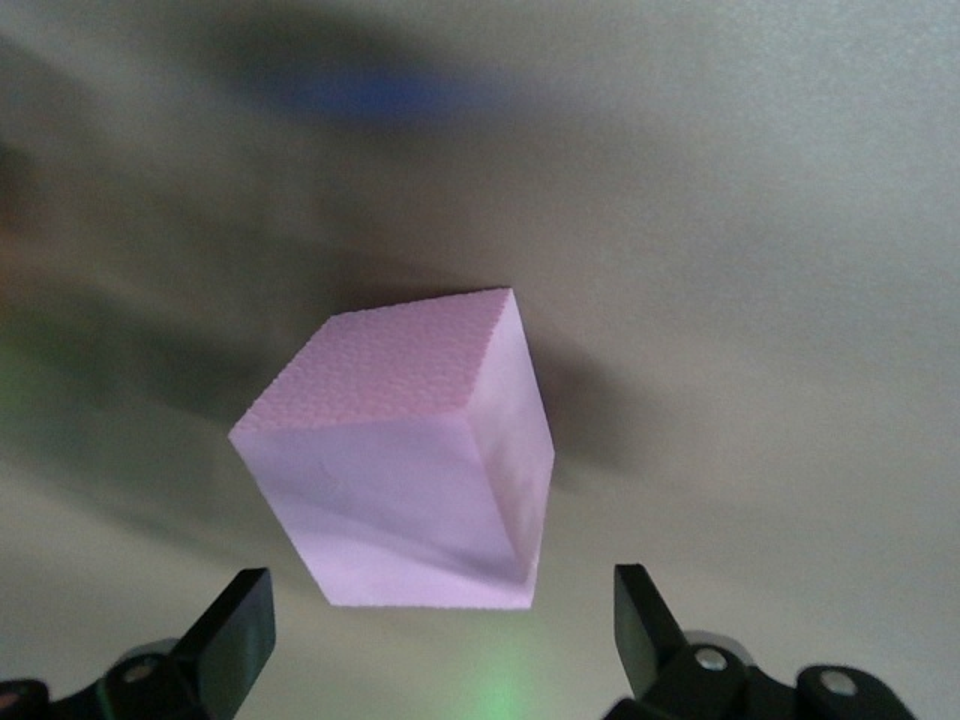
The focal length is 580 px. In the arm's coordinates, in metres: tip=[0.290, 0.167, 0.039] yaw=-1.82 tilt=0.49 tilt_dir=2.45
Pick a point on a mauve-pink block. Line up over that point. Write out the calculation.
Mauve-pink block: pixel (398, 474)
Spot straight below the gripper: (479, 468)
Error right in the image ≈ -0.004 m
Error up in the image ≈ 0.049 m
Image right, in the arm's axes = (cos(yaw), sin(yaw)) = (cos(-1.82), sin(-1.82)) = (-0.247, -0.969)
Image up, in the arm's axes = (-sin(yaw), cos(yaw)) = (0.969, -0.247)
Move = error right · image right + error up · image up = -0.004 · (-0.247, -0.969) + 0.049 · (0.969, -0.247) = (0.048, -0.008) m
Target = tip + move = (0.290, 0.167) + (0.048, -0.008) = (0.338, 0.159) m
Length of the move = √(0.048² + (-0.008)²) = 0.049 m
Lined up to begin with (within 0.02 m)? 0.049 ≥ 0.02, so no
